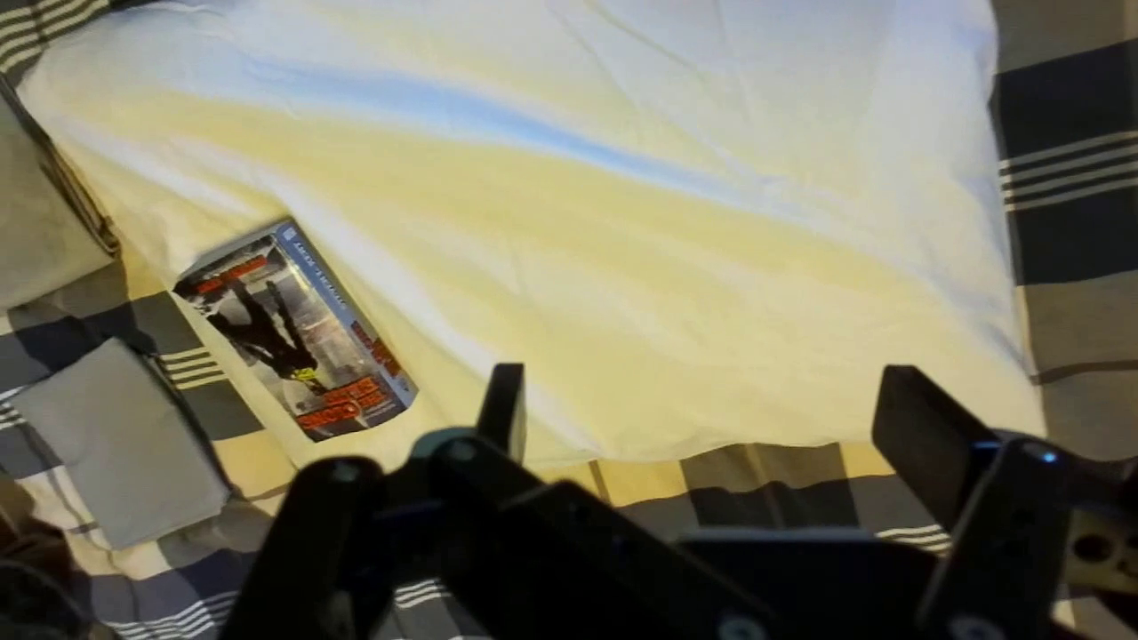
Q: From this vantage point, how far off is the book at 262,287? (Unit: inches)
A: 18.9 inches
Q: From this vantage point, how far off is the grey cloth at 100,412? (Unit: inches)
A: 26.9 inches
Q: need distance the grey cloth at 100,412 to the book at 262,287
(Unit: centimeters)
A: 35.4 centimeters
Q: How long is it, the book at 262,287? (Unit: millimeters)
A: 172 millimeters
